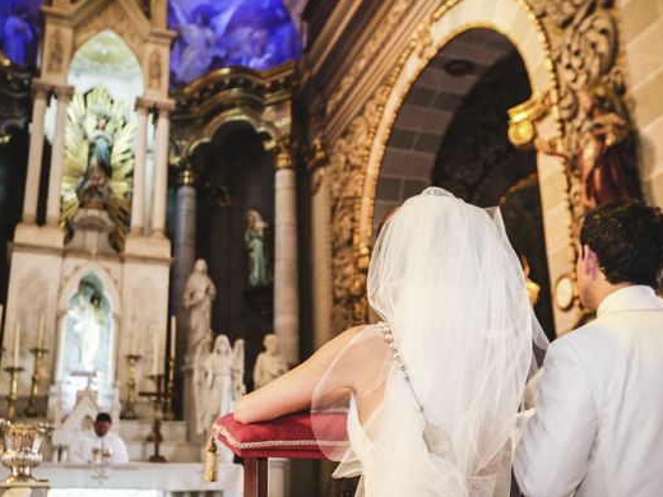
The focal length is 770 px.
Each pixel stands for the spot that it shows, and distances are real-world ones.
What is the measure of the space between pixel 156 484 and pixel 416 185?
15.7ft

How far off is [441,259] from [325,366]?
445 millimetres

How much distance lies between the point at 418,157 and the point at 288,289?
2753 millimetres

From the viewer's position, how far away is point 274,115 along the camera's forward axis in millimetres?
11890

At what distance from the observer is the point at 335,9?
10.4 meters

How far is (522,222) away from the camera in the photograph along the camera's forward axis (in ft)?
34.9

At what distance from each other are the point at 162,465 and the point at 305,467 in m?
3.34

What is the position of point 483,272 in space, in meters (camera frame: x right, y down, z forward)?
(0.43, 0.07, 2.16)

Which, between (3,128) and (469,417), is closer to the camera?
(469,417)

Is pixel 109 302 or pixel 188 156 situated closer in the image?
pixel 109 302

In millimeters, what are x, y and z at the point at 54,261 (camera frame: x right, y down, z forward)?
(-3536, 172, 9850)

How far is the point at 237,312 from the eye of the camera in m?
12.2

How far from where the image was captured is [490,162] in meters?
10.5

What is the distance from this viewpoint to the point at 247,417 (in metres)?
2.13

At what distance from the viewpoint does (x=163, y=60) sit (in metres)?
11.4

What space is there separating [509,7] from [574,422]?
221 inches

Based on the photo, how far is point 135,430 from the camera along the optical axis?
29.8ft

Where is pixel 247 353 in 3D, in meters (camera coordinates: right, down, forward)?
(-1.29, 1.63, 11.87)

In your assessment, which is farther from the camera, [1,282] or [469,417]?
[1,282]

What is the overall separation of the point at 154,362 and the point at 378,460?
7809 millimetres

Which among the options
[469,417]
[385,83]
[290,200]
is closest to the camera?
[469,417]

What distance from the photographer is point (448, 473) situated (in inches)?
75.8

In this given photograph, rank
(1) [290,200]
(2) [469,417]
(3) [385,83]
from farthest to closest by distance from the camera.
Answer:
1. (1) [290,200]
2. (3) [385,83]
3. (2) [469,417]
